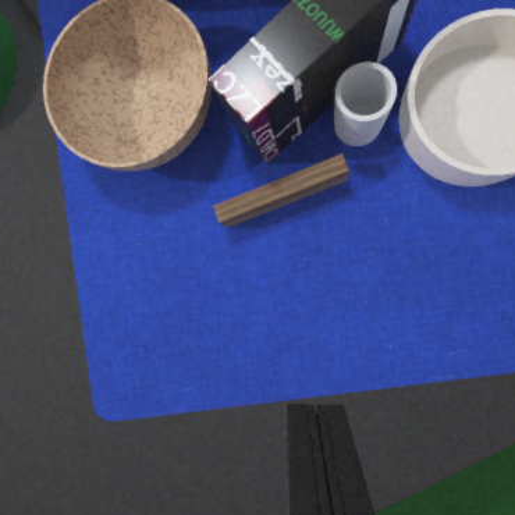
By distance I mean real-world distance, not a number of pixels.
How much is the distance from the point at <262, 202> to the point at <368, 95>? approximately 9.1 centimetres
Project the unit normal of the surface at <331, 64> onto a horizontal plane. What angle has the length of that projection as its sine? approximately 90°
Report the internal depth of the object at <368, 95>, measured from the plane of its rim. approximately 3.1 centimetres
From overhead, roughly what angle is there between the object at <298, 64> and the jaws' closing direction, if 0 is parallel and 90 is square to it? approximately 41°
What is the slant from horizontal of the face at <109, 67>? approximately 39°
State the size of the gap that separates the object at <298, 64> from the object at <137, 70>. approximately 1.1 centimetres
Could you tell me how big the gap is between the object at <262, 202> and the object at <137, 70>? approximately 3.8 centimetres
